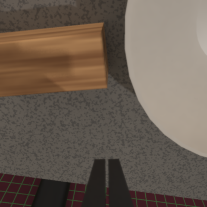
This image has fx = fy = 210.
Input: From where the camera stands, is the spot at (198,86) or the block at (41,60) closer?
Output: the block at (41,60)
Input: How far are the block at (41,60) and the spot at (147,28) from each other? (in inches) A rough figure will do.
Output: It comes to 3 inches.
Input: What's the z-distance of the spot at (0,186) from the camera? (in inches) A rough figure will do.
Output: It's 25 inches away.
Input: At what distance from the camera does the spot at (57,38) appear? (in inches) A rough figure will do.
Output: It's roughly 5 inches from the lens.
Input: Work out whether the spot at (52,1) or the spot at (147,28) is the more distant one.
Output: The more distant is the spot at (52,1).
